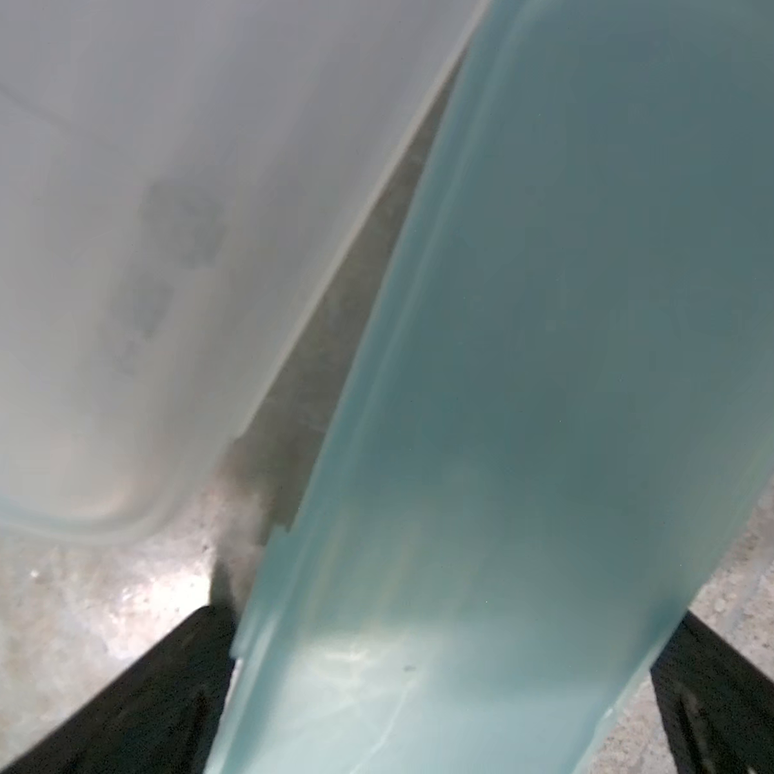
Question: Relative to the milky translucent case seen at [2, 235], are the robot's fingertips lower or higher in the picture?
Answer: lower

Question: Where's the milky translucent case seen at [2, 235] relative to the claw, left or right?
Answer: left

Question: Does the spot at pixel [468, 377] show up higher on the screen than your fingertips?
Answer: yes

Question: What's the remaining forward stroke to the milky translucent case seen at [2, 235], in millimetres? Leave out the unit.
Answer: 10

